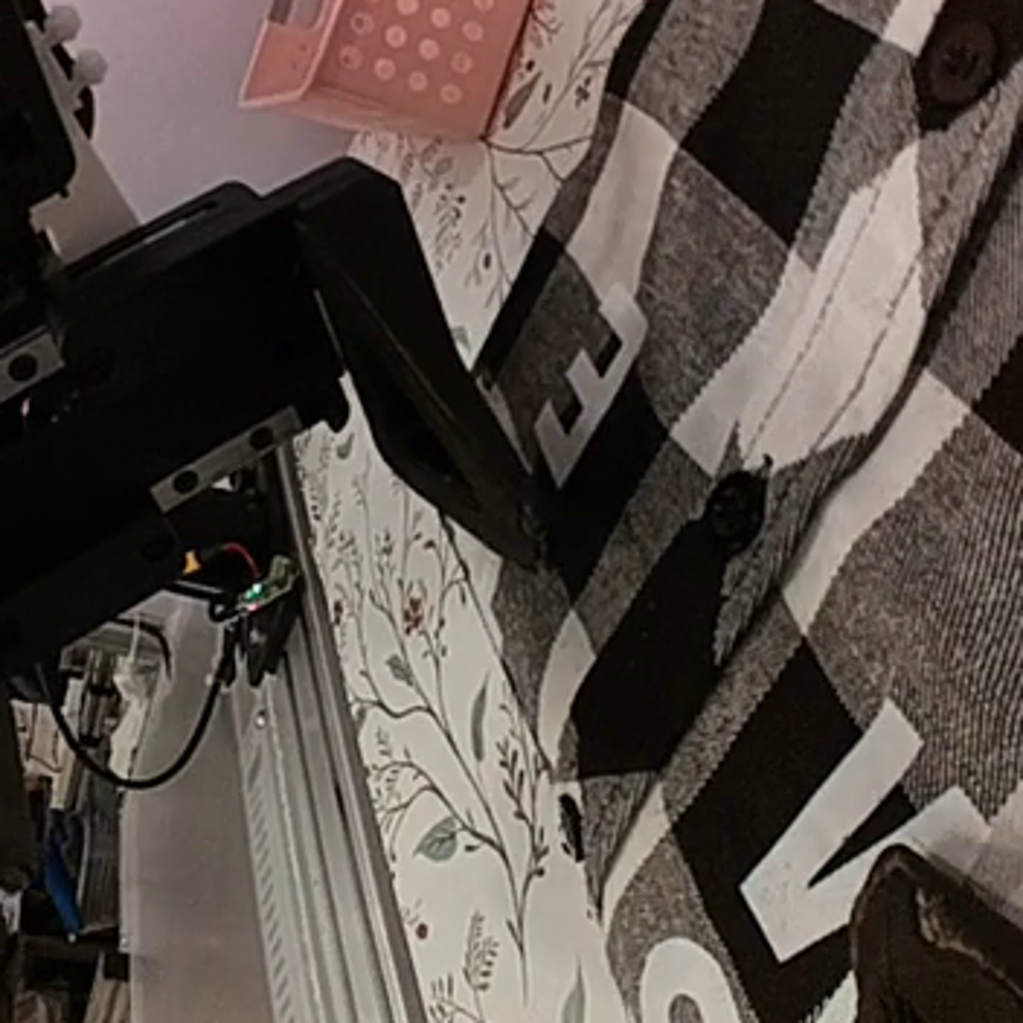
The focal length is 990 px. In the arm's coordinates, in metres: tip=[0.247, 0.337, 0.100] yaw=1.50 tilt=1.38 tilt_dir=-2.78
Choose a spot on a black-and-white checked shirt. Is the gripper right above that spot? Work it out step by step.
Black-and-white checked shirt: at (914, 350)
Where the gripper would land: (779, 920)
Gap right in the picture: about 0.043 m
Gap up in the picture: about 0.061 m
Picture right, in the arm's axes = (cos(yaw), sin(yaw)) = (cos(1.50), sin(1.50)) = (0.071, 0.997)
Picture up, in the arm's axes = (-sin(yaw), cos(yaw)) = (-0.997, 0.071)
Move = gap right * picture right + gap up * picture up = 0.043 * (0.071, 0.997) + 0.061 * (-0.997, 0.071) = (-0.058, 0.047) m
Target = tip + move = (0.247, 0.337) + (-0.058, 0.047) = (0.189, 0.384) m
Length of the move = sqrt((-0.058)^2 + 0.047^2) = 0.075 m
Lined up (within 0.02 m)? 0.075 >= 0.02, so no
